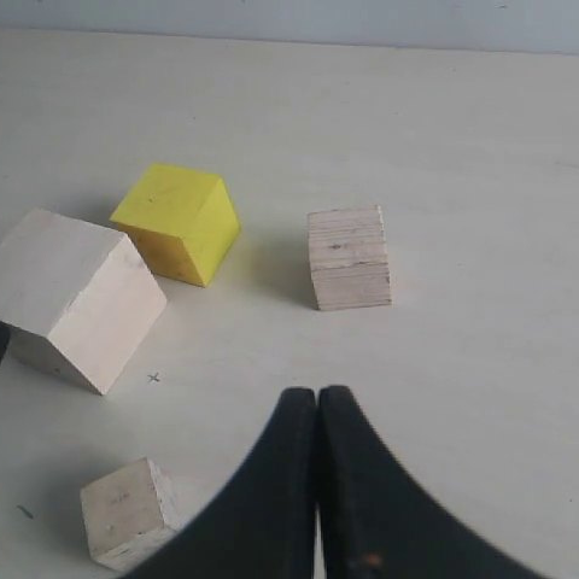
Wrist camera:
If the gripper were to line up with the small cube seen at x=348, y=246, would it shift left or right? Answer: For the small cube seen at x=348, y=246, it's right.
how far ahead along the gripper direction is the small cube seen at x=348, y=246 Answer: Roughly 26.2 cm.
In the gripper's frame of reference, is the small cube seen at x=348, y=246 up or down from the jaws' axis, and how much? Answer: You'd move 4.8 cm down.
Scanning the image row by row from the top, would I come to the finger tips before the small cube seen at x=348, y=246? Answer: No.
